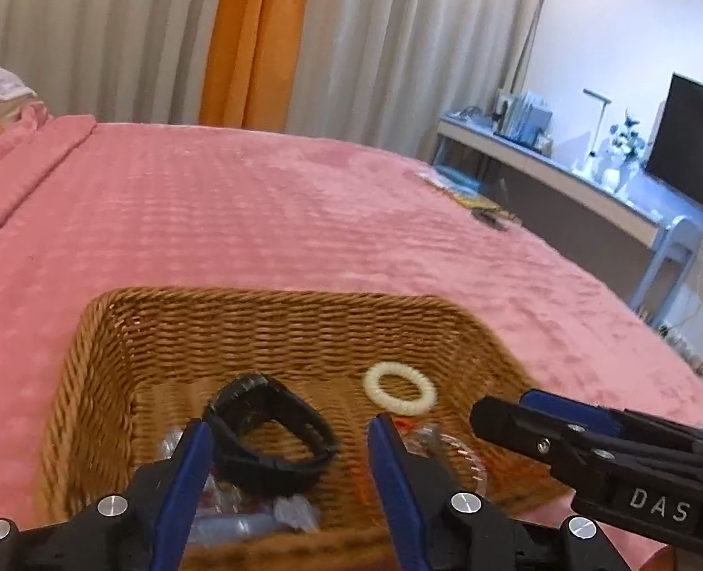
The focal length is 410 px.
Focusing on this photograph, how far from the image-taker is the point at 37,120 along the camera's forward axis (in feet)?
2.594

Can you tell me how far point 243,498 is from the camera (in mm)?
164

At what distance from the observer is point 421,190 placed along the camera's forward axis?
994 mm

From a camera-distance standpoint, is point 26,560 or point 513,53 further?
point 513,53

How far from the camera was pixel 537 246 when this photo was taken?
88.1 cm

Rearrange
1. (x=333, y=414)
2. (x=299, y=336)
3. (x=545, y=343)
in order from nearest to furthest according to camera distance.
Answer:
(x=333, y=414)
(x=299, y=336)
(x=545, y=343)

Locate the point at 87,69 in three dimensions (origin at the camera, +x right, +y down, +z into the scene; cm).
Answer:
(-108.9, -99.1, 131.7)

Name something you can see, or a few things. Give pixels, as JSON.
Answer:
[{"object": "stiff black band", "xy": [269, 437]}]

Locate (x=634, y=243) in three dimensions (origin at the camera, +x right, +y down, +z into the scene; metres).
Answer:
(1.102, -0.188, 1.295)

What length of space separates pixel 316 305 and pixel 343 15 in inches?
75.50

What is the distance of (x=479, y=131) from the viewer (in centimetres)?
184.9

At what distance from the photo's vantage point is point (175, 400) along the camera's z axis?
0.233 meters

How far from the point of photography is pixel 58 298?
0.287m

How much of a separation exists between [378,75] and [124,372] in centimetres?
204.9

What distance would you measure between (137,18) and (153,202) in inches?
56.55

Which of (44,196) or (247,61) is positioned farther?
(247,61)

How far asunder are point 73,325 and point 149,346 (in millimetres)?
88

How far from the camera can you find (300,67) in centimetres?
176.0
